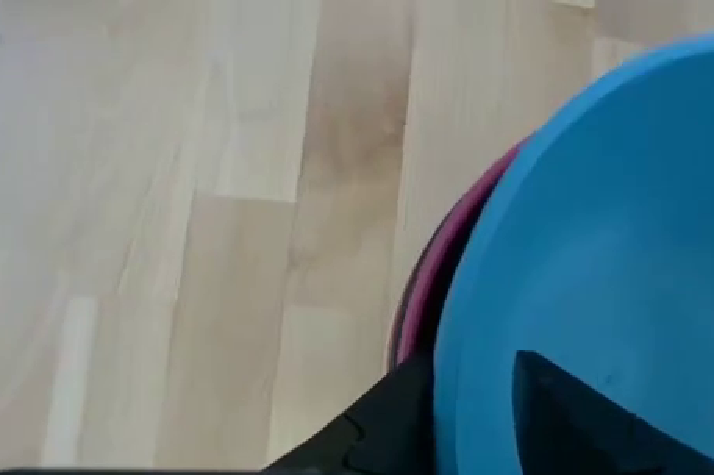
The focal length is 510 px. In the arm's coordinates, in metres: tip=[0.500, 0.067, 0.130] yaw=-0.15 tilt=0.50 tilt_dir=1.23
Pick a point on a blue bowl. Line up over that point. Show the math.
Blue bowl: at (692, 258)
Where the gripper would land: (422, 367)
Error right in the image ~ 0.075 m
Error up in the image ~ 0.034 m
Image right, in the arm's axes = (cos(yaw), sin(yaw)) = (cos(-0.15), sin(-0.15)) = (0.989, -0.149)
Image up, in the arm's axes = (-sin(yaw), cos(yaw)) = (0.149, 0.989)
Move = error right * image right + error up * image up = 0.075 * (0.989, -0.149) + 0.034 * (0.149, 0.989) = (0.079, 0.022) m
New position = tip + move = (0.500, 0.067) + (0.079, 0.022) = (0.579, 0.089) m
Distance to move = sqrt(0.079**2 + 0.022**2) = 0.082 m
Lined up already (within 0.02 m)? 0.082 >= 0.02, so no
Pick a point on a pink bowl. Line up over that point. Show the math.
Pink bowl: at (431, 278)
Where the gripper would land: (422, 367)
Error right in the image ~ -0.008 m
Error up in the image ~ 0.022 m
Image right, in the arm's axes = (cos(yaw), sin(yaw)) = (cos(-0.15), sin(-0.15)) = (0.989, -0.149)
Image up, in the arm's axes = (-sin(yaw), cos(yaw)) = (0.149, 0.989)
Move = error right * image right + error up * image up = -0.008 * (0.989, -0.149) + 0.022 * (0.149, 0.989) = (-0.005, 0.023) m
New position = tip + move = (0.500, 0.067) + (-0.005, 0.023) = (0.495, 0.090) m
Distance to move = sqrt((-0.005)**2 + 0.023**2) = 0.024 m
Lined up already (within 0.02 m)? 0.024 >= 0.02, so no
